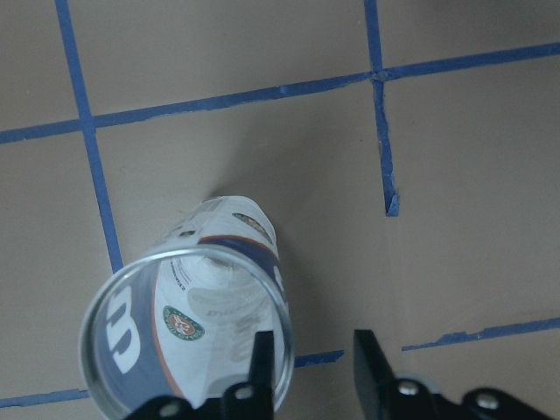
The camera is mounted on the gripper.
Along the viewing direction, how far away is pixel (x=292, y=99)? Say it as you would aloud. Thirty-four centimetres
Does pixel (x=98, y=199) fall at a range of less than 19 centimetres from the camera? No
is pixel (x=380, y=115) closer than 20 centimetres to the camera No
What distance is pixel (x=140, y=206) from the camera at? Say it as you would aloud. Thirty-five centimetres
